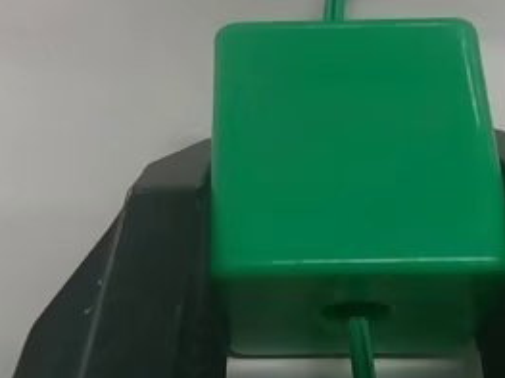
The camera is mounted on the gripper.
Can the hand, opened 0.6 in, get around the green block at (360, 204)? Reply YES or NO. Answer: NO
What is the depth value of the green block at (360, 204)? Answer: 72 mm or so.
